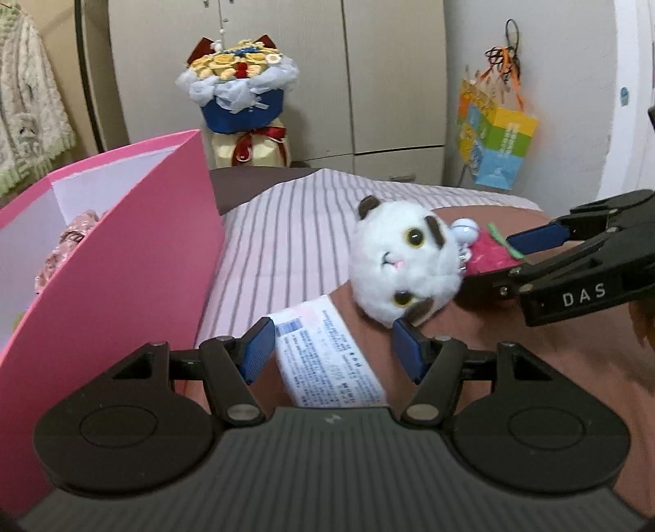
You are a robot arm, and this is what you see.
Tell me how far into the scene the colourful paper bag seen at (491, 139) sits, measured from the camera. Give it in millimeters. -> ~555 mm
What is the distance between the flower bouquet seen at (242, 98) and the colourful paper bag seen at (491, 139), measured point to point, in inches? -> ~20.6 in
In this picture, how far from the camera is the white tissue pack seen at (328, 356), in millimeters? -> ~147 mm
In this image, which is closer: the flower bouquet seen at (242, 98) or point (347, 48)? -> the flower bouquet seen at (242, 98)
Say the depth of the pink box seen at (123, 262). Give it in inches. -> ~4.4 in
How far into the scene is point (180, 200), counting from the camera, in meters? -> ~0.182 m
